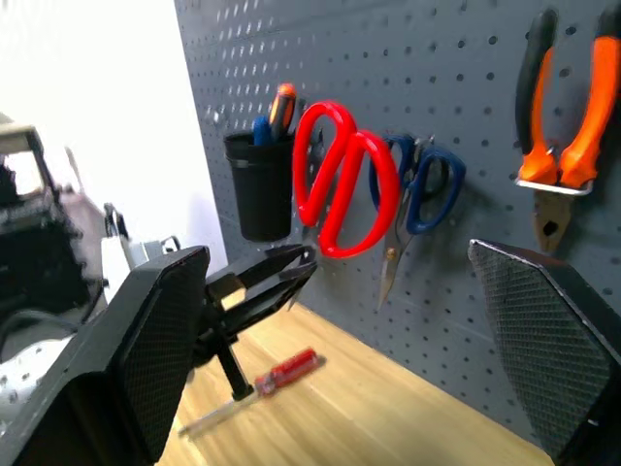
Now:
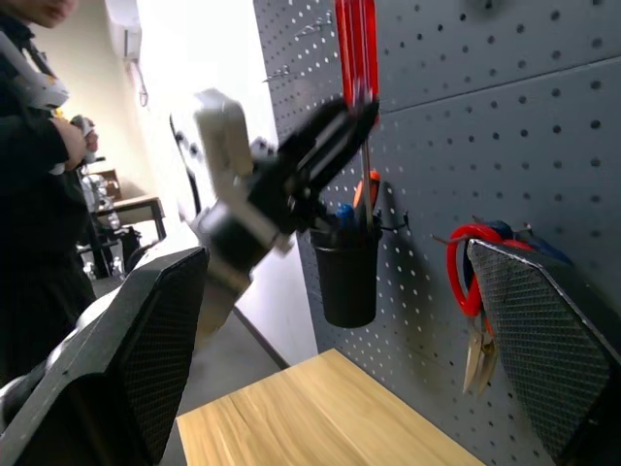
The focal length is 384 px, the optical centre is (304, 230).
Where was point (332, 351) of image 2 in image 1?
hidden
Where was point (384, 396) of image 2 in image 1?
[298, 309]
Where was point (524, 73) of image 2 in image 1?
out of view
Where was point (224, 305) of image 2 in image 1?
moved
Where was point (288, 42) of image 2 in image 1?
out of view
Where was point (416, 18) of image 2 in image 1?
out of view
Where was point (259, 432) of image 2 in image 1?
hidden
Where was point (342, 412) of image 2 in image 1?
[259, 326]
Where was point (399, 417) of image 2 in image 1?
[311, 325]
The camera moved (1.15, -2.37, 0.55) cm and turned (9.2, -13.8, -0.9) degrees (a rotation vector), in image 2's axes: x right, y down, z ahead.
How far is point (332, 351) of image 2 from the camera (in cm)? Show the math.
Same point in image 1: hidden, so can't triangulate
Depth ≈ 72.0 cm
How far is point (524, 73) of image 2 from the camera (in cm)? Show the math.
Same point in image 1: out of view, so can't triangulate
Depth ≈ 27.4 cm
